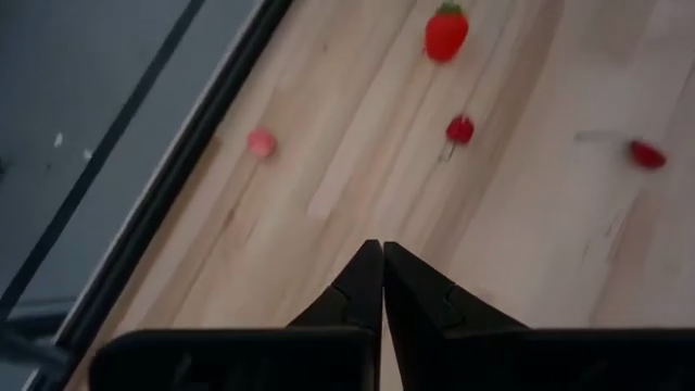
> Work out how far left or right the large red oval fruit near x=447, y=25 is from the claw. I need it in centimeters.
right by 8.1 cm
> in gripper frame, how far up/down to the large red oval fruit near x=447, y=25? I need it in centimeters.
up by 9.7 cm
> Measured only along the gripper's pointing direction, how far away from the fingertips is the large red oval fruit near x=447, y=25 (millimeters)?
roughly 268 mm
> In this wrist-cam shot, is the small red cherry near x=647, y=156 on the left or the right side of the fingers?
right
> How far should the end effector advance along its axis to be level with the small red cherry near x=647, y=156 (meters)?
roughly 0.190 m
